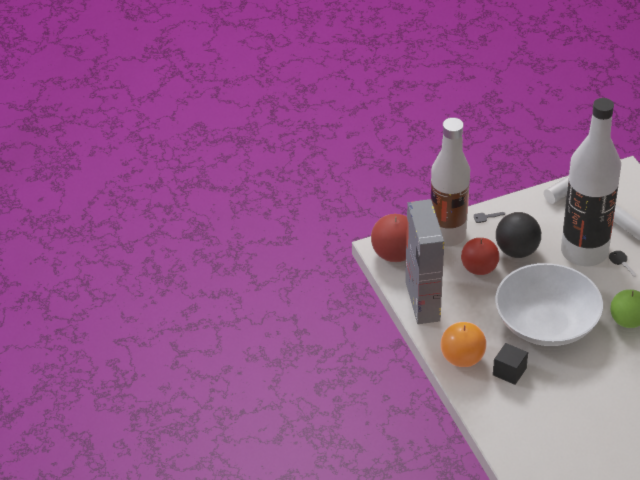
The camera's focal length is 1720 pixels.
Estimate how far from the lens the bottle at (451, 184) is. Measure in m.
Answer:
2.64
Can you tell if point (426, 276) is more than 1 m away from the camera?
Answer:
Yes.
the camera and point (525, 254) less than 4.9 m apart?
Answer:
Yes.
What's the camera's distance to the cube at (510, 363), in m?
Answer:
2.51
What's the distance from my viewpoint to the box at (424, 261), in m?
Answer:
2.52
distance from the bottle at (451, 184) to the cube at (510, 363), in m?
Answer:
0.31
If you measured straight from the bowl at (549, 304) to the box at (424, 261) with a ruler, what would you get, in m?
Answer:
0.24
farther from camera: the bowl at (549, 304) than point (90, 273)?
Answer:
No.
